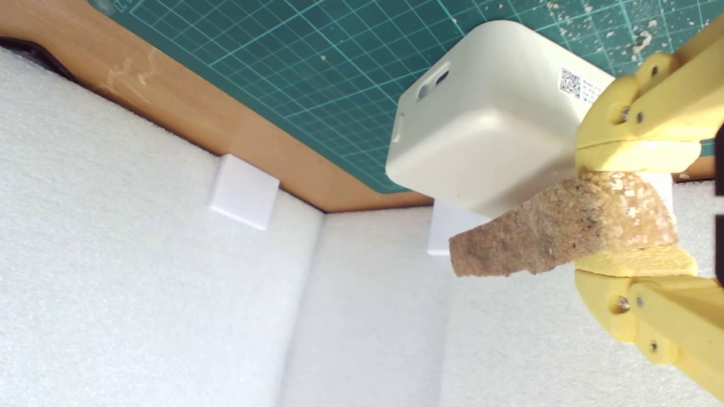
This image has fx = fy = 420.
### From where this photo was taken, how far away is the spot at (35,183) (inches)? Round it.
Somewhere near 14 in.

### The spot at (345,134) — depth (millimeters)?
367 mm or so.

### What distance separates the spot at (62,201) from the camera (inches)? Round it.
Roughly 14 in from the viewpoint.

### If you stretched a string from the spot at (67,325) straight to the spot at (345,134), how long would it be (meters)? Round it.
roughly 0.29 m

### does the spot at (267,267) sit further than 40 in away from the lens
nope

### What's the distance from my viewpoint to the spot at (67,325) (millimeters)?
Maybe 357 mm.

